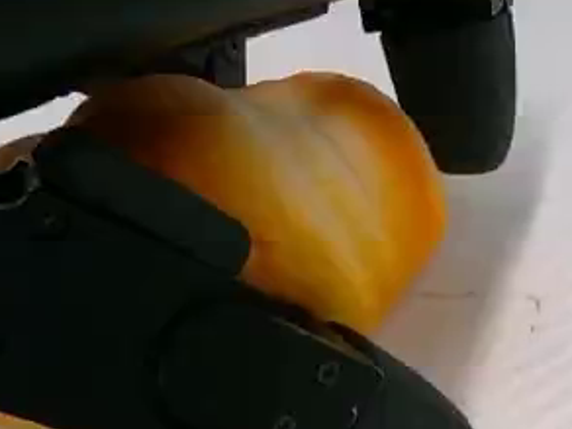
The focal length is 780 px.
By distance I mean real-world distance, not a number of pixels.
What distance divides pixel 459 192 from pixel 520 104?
3.9 centimetres

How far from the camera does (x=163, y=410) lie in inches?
3.47

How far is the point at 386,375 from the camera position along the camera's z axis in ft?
0.32

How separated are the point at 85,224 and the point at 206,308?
1.6 centimetres

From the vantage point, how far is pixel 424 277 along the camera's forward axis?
16.2 cm

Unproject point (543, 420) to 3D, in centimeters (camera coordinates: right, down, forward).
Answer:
(4.4, 3.5, 12.8)

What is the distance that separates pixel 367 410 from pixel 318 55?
175 millimetres

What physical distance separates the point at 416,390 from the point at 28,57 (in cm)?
6.3

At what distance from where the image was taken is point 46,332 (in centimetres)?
8.2

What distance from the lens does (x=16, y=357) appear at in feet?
0.27

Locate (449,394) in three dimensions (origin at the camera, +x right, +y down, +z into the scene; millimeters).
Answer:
(29, 33, 138)

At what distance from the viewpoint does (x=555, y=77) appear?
0.679 feet

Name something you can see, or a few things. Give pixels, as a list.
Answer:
- roll [275,181]

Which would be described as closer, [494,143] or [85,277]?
[85,277]

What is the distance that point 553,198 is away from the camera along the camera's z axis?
16.9cm

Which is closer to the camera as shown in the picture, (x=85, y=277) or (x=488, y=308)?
(x=85, y=277)

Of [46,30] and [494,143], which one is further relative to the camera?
[494,143]

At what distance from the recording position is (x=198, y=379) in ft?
0.29
